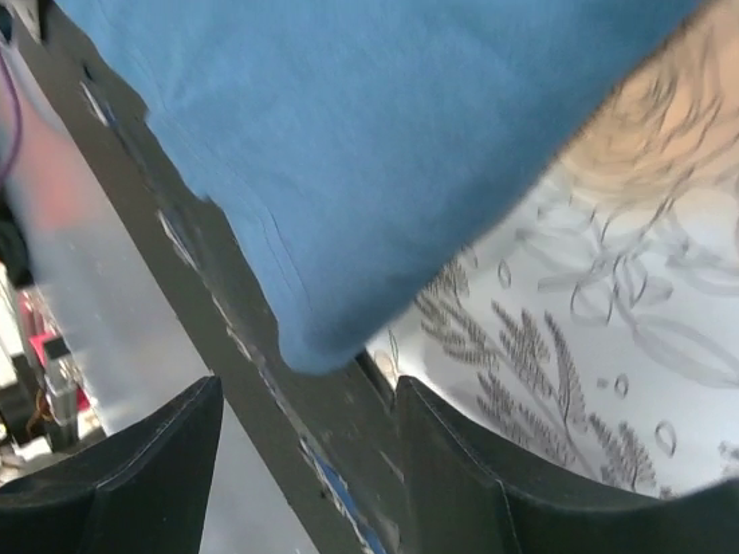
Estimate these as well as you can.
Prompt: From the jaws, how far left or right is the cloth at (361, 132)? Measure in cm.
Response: right by 1.4cm

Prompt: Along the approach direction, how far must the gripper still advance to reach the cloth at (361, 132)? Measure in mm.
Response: ~42mm

